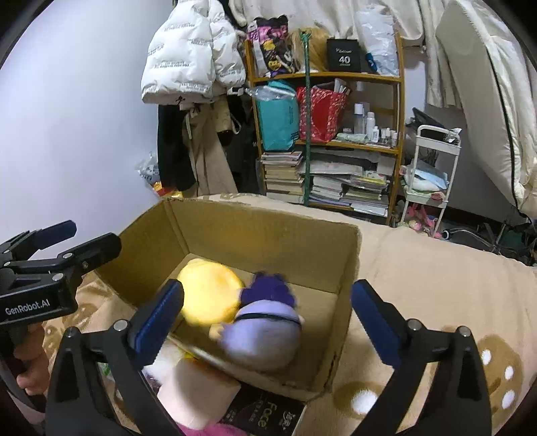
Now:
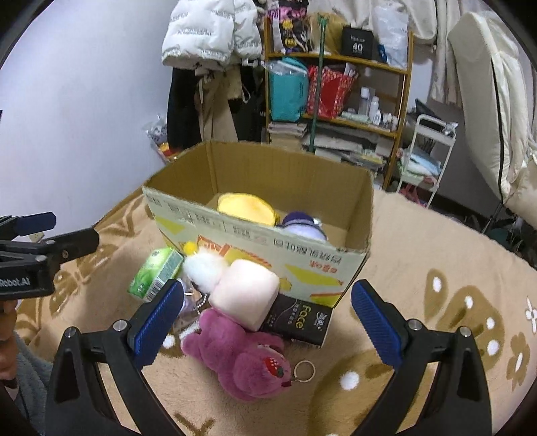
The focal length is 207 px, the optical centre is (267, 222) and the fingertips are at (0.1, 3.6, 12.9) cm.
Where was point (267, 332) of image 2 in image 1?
[228, 424]
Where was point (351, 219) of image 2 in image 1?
[342, 277]
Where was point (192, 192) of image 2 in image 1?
[156, 256]
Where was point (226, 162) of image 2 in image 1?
[188, 221]
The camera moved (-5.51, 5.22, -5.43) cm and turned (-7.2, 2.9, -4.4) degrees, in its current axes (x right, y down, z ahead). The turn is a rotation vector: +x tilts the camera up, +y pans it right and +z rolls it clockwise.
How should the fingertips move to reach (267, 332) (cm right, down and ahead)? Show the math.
In image 1: (228, 424)
Lens distortion: too large to triangulate
Estimated depth ≈ 19.1 cm
Right of the camera ≈ 0.0 cm
Down from the camera ≈ 11.3 cm
From the fingertips = (right, down, depth) - fingertips = (0.0, 11.3, 19.1) - (0.1, 3.6, 12.9) = (-0.1, 7.7, 6.2) cm
Would the fingertips close on that exact spot? no
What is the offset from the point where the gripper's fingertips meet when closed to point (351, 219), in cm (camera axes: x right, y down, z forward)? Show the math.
In image 1: (342, 277)
Lens distortion: too large to triangulate
Estimated depth ≈ 29.0 cm
Right of the camera ≈ 12.5 cm
Down from the camera ≈ -0.5 cm
From the fingertips = (right, down, depth) - fingertips = (12.5, -0.5, 29.0) - (0.1, 3.6, 12.9) = (12.4, -4.1, 16.1) cm
Would the fingertips close on that exact spot? no
